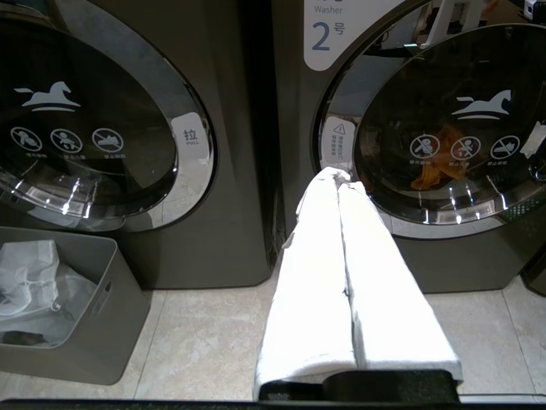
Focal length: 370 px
| the white bag near column 30, row 302 or the tiled floor near column 206, row 341 farther away | the tiled floor |
| range to the orange garment near column 439, row 163 | 713 mm |
| closest to lens, the surface at column 444, row 284 or the surface at column 311, row 133 | the surface at column 311, row 133 |
| closer one (the surface at column 416, row 94, the surface at column 402, row 211) | the surface at column 416, row 94 |
| depth reading for the surface at column 230, row 54 | 598 mm |
| nearer to lens (the surface at column 228, row 288 / the surface at column 476, row 350) | the surface at column 476, row 350 |
| straight-line distance the tiled floor near column 206, row 341 to the surface at column 311, row 133 | 679 mm |
